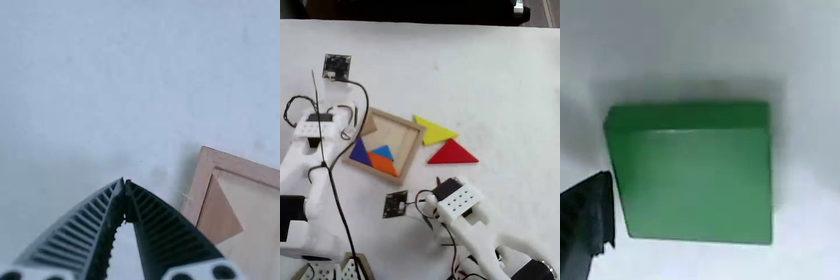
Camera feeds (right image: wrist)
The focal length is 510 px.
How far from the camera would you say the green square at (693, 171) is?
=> About 114 millimetres.
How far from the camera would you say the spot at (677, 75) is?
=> About 109 millimetres.
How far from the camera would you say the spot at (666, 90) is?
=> About 112 millimetres.
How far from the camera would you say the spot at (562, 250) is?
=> About 99 millimetres.
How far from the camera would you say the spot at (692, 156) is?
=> About 112 millimetres.
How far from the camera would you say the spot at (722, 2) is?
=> About 99 millimetres.
